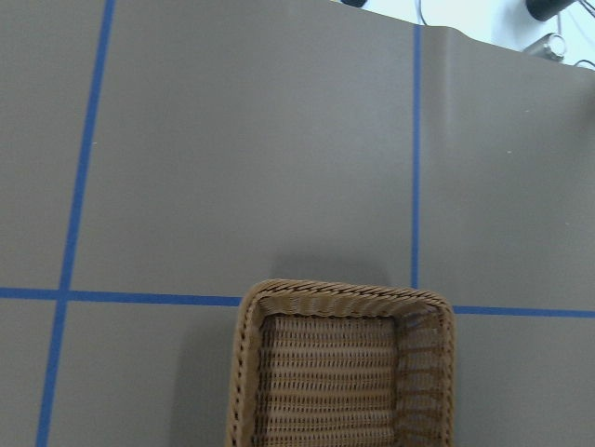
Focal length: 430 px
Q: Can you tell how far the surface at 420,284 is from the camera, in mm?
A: 557
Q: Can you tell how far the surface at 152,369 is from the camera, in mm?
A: 441
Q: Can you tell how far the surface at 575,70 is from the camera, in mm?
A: 708
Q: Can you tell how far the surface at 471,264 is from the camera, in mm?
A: 588
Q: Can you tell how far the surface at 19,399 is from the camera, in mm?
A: 403
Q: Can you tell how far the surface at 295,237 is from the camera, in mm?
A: 513
